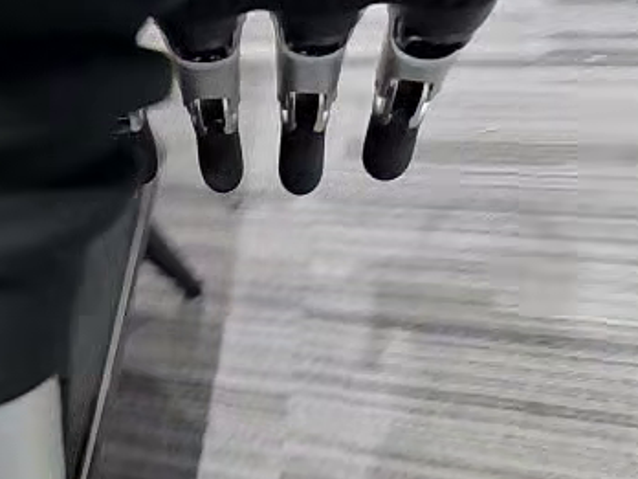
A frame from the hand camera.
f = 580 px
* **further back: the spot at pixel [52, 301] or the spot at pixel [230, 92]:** spot at pixel [230, 92]
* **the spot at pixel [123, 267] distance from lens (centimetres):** 36.6
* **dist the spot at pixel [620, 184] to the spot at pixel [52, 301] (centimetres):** 64.3
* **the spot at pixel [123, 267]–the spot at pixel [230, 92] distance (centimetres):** 23.4
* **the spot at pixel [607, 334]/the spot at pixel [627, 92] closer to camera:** spot at pixel [607, 334]
